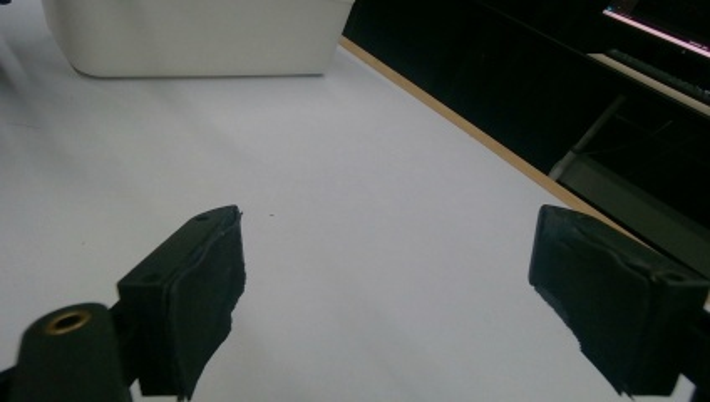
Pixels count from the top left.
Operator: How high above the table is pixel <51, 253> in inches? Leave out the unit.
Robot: 0.0
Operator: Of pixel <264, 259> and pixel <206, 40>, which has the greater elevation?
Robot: pixel <206, 40>
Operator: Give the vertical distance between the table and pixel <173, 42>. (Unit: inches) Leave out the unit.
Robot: 1.4
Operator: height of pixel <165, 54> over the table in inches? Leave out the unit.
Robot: 1.0
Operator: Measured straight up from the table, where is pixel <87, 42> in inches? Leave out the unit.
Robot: 1.2
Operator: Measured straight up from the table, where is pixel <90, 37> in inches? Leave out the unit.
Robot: 1.4
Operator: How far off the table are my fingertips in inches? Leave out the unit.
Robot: 4.1
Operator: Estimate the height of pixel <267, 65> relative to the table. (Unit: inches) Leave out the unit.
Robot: 0.7
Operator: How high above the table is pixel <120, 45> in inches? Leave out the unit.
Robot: 1.2
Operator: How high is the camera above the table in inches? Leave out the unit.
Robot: 6.8
